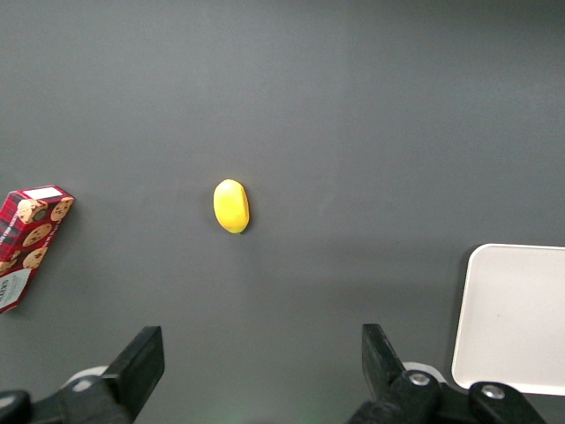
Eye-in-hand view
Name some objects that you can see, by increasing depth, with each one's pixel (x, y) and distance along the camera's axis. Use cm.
- red cookie box: [30, 219], 49.5 cm
- yellow lemon: [231, 209], 53.2 cm
- white tray: [511, 328], 58.9 cm

